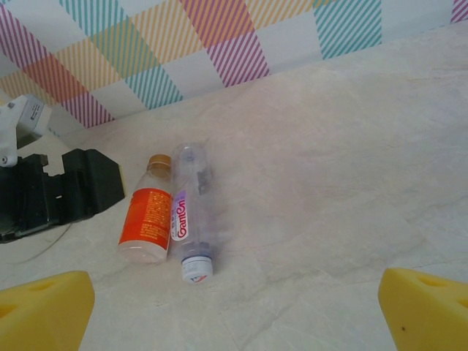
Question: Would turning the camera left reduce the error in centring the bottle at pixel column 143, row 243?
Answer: Yes

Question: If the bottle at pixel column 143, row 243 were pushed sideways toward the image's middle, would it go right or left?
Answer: Right

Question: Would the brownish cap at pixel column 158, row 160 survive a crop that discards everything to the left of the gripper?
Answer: No

